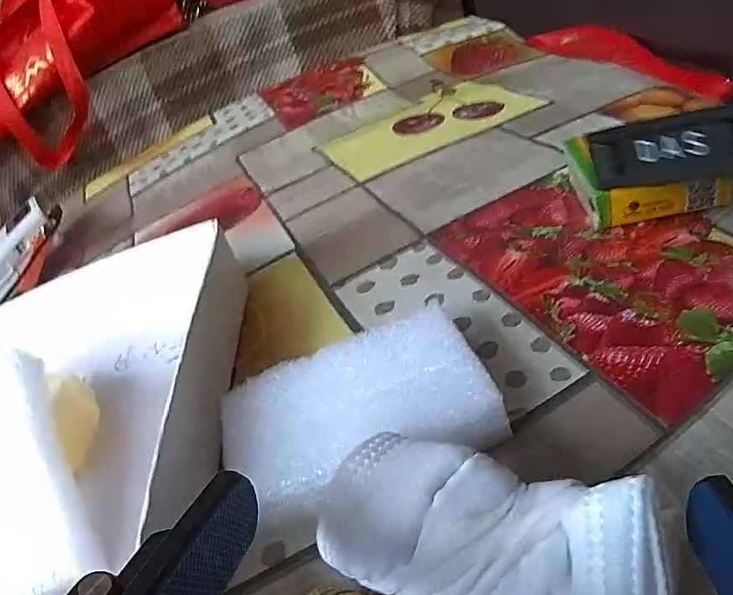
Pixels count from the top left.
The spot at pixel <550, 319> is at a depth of 19 centimetres.
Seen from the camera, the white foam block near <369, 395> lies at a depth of 16 centimetres.
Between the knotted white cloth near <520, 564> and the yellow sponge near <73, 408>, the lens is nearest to the knotted white cloth.
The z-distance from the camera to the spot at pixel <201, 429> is 16 centimetres.
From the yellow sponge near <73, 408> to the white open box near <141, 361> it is 5 centimetres.
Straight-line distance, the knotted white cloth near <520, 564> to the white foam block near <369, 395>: 8 centimetres.
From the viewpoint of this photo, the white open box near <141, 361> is 24 centimetres away.
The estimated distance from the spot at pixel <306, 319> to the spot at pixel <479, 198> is 11 centimetres.
